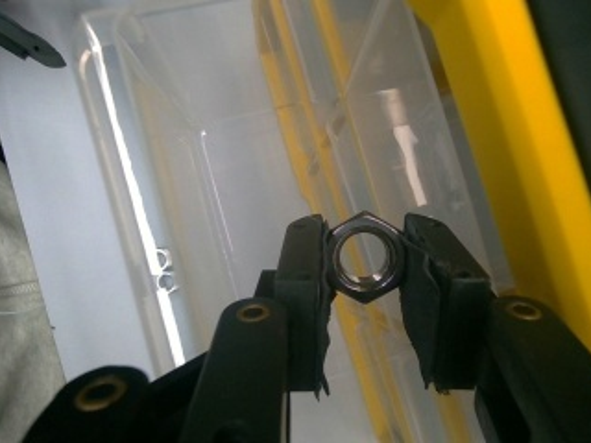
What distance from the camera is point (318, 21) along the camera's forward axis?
190 millimetres

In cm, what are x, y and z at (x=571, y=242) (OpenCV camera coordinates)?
(5.3, 0.4, 7.3)

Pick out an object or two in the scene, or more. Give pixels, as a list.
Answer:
- metal hex nut [362, 257]

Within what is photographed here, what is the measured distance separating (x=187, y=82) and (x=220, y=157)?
0.079m

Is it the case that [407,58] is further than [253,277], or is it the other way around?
[253,277]

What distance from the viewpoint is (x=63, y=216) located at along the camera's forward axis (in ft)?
1.226

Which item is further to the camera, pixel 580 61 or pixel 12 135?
pixel 12 135

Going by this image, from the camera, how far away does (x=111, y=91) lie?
1.264 ft

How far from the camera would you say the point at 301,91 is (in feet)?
1.096

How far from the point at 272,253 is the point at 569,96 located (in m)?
0.321

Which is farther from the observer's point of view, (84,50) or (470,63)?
(84,50)

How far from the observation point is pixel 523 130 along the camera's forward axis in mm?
74

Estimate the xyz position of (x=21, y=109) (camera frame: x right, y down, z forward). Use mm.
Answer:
(-245, -100, 379)

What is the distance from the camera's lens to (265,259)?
1.247 feet

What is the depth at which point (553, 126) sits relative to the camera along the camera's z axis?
0.073m

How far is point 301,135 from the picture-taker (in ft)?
1.194

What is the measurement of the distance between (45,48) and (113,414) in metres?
0.283
